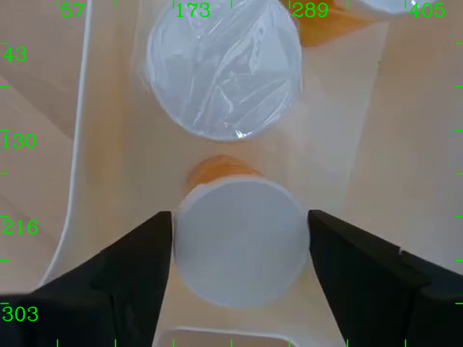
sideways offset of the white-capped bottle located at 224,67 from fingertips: 0.8 centimetres to the left
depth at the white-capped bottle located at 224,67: 8.9 centimetres
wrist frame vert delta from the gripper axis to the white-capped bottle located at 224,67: 5.3 centimetres up
